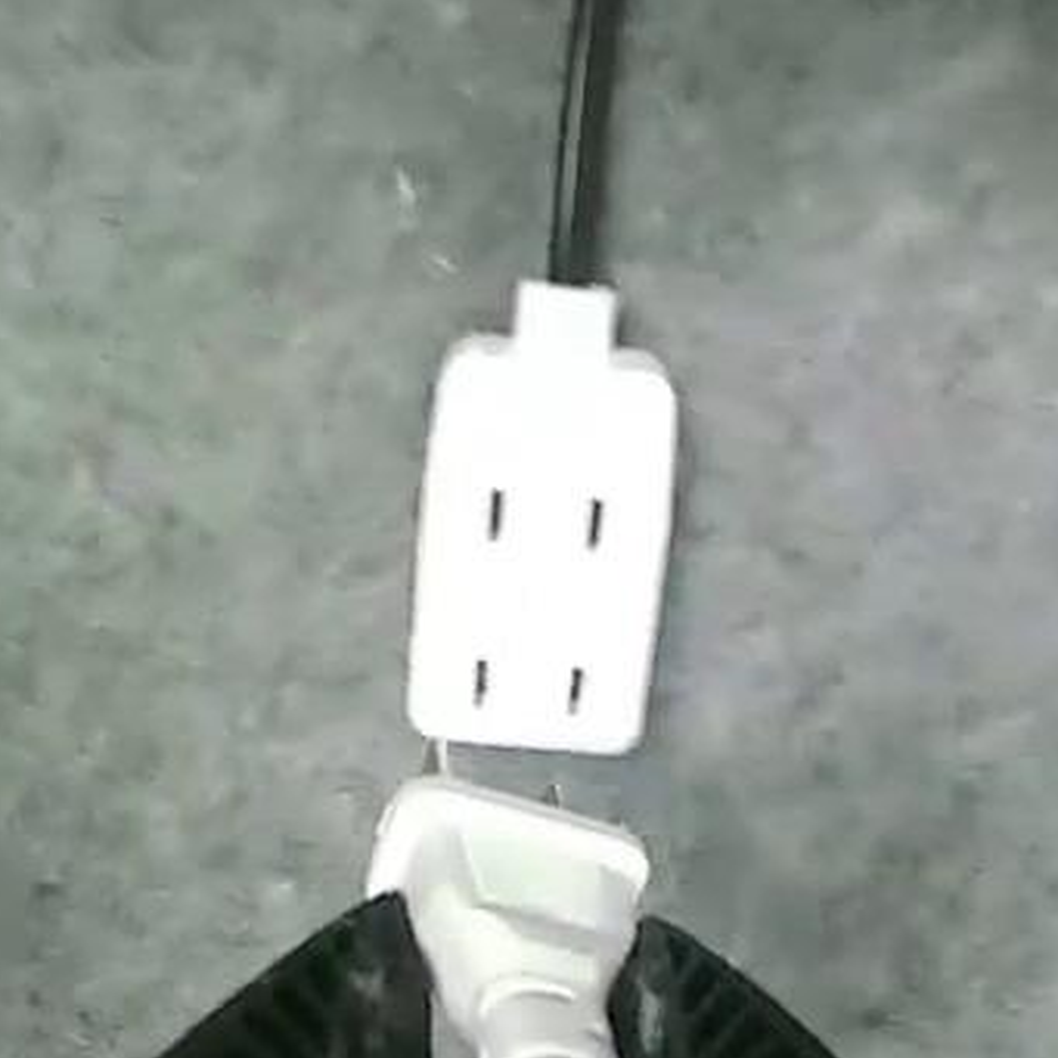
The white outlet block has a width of 3.0cm.
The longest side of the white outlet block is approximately 5.6cm.
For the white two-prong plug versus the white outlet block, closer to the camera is the white two-prong plug.
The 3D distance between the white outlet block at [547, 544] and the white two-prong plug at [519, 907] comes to 5.8cm.
